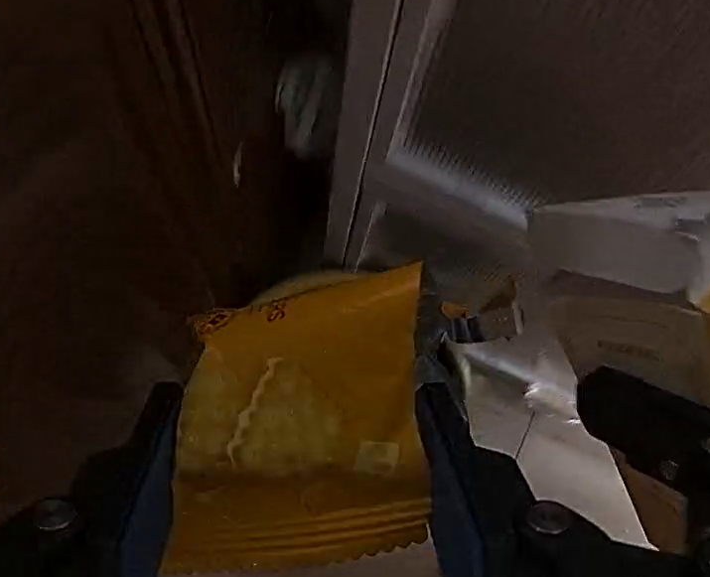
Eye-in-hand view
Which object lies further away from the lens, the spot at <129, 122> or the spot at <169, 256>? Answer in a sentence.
Looking at the spot at <129, 122> and the spot at <169, 256>, the one further back is the spot at <169, 256>.

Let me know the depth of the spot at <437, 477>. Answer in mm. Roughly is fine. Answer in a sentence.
The picture puts the spot at <437, 477> at a depth of 99 mm.

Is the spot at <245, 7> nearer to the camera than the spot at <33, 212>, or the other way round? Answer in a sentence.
Out of the spot at <33, 212> and the spot at <245, 7>, closest to the camera is the spot at <33, 212>.

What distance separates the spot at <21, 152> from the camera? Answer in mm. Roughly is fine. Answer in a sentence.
The z-distance from the camera to the spot at <21, 152> is 156 mm.

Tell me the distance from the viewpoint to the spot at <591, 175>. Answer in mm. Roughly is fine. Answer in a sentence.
The spot at <591, 175> is at a depth of 337 mm.

